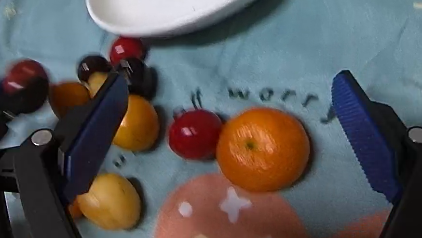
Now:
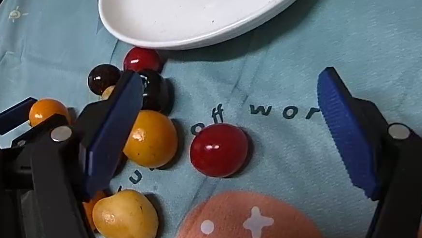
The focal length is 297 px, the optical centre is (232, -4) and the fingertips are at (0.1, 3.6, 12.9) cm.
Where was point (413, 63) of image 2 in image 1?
[388, 43]
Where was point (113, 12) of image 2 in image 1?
[100, 4]
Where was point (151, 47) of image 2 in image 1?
[135, 35]
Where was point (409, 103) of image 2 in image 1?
[384, 84]
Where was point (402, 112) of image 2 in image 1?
[376, 93]
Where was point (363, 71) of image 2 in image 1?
[339, 53]
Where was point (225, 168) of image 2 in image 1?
[203, 151]
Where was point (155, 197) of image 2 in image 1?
[137, 180]
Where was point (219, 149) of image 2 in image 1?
[197, 133]
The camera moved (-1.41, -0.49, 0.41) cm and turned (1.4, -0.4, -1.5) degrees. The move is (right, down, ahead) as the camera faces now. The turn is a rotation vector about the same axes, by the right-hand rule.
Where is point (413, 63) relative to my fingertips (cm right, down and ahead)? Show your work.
In image 1: (388, 43)
Lens distortion: too large to triangulate
Depth by eye ≈ 13.7 cm
Right of the camera ≈ 9.9 cm
Down from the camera ≈ 3.6 cm
Offset = (right, down, depth) - fingertips = (9.9, 3.6, 13.7) - (0.1, 3.6, 12.9) = (9.8, 0.0, 0.8) cm
Would closing now pinch that exact spot? no
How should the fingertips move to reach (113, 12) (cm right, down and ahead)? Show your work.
In image 1: (100, 4)
Lens distortion: too large to triangulate
Depth by eye ≈ 27.2 cm
Right of the camera ≈ -11.6 cm
Down from the camera ≈ 1.6 cm
Offset = (right, down, depth) - fingertips = (-11.6, 1.6, 27.2) - (0.1, 3.6, 12.9) = (-11.7, -2.0, 14.3) cm
Would closing now pinch that exact spot? no
